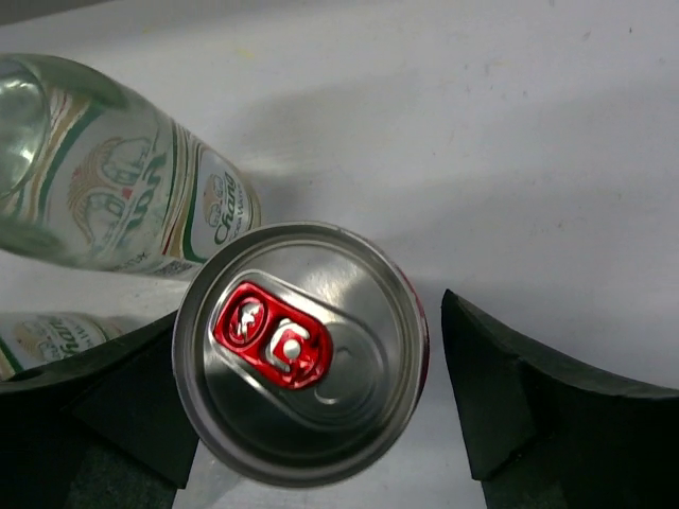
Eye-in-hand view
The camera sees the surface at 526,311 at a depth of 20 centimeters.
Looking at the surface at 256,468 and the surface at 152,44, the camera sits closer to the surface at 256,468.
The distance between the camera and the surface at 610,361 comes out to 19 centimeters.
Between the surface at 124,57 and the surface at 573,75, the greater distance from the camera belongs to the surface at 124,57.
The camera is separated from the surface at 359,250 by 9 centimeters.
